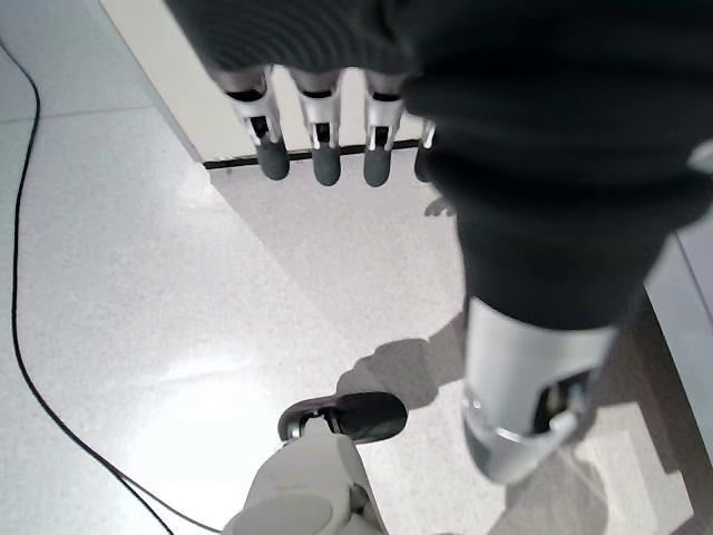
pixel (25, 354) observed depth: 0.511 meters
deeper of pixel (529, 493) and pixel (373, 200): pixel (373, 200)
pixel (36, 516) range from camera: 0.449 meters
